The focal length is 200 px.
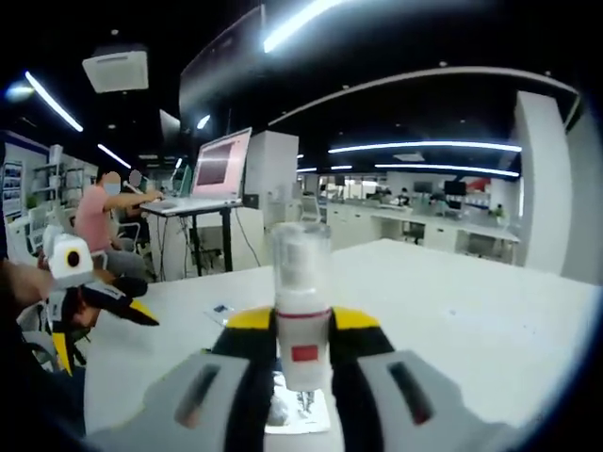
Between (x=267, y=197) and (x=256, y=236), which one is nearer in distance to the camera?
(x=256, y=236)

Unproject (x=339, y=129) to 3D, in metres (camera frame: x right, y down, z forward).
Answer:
(0.893, -2.145, 4.121)

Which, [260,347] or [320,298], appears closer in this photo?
[260,347]

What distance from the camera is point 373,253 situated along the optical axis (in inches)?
28.52

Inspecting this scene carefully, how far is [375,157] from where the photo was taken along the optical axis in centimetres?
453.9

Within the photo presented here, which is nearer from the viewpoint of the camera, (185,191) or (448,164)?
(185,191)

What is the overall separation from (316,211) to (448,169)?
140.79 inches

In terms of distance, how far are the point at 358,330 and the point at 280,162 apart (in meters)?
4.680

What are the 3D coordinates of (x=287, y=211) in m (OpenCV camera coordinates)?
(-0.245, -0.222, 3.786)

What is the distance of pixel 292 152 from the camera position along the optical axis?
464.4 centimetres

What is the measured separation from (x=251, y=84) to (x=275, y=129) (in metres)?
2.024

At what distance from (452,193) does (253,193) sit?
474.1cm

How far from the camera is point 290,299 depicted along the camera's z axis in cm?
8.6

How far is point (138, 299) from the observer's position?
283 mm

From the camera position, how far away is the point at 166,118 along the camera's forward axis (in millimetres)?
996

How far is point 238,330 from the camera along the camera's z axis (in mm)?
78

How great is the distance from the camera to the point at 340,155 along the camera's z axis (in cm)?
486.3

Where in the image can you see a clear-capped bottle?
(301, 301)
